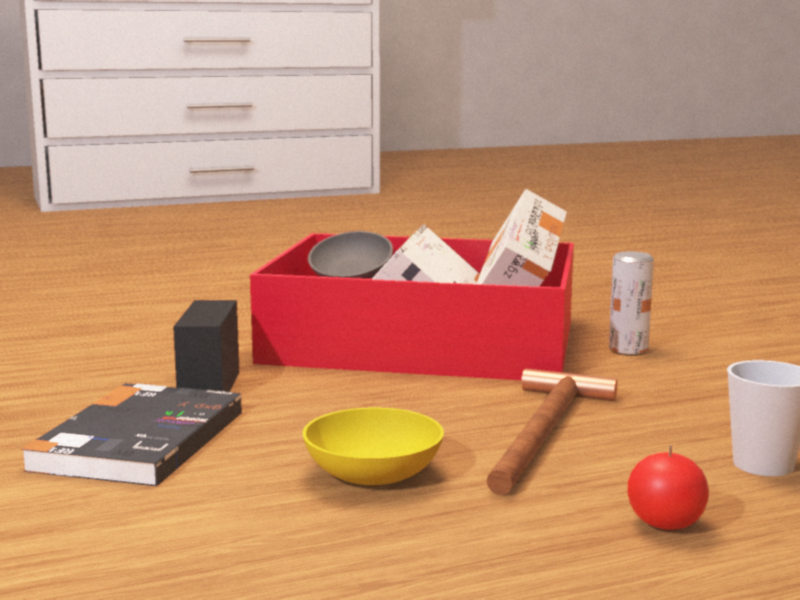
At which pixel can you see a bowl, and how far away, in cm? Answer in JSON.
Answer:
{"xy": [373, 441], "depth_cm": 111.7}

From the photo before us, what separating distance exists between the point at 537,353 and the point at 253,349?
1.207 ft

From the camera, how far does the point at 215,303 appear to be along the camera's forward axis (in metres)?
1.343

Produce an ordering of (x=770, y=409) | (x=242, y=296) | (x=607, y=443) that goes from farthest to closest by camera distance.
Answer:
(x=242, y=296)
(x=607, y=443)
(x=770, y=409)

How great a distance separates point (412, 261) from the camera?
1408 millimetres

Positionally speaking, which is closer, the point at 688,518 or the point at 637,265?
the point at 688,518

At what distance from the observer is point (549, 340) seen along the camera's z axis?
1.337m

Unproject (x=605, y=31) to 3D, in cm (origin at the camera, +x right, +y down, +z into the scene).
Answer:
(78.5, -102.5, 414.7)

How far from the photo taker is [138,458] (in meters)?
1.045

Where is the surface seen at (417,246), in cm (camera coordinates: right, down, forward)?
(2.4, -7.3, 147.5)

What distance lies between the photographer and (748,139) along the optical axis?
4.376m

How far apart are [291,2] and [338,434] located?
6.013 feet

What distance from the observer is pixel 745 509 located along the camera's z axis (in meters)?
0.992

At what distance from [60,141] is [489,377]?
5.270 ft

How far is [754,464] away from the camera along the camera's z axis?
3.505 ft

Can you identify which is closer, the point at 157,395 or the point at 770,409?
the point at 770,409

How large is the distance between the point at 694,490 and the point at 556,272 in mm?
720

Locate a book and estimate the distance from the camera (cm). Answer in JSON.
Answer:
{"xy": [133, 434], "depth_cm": 110.7}

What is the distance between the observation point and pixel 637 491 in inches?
36.90
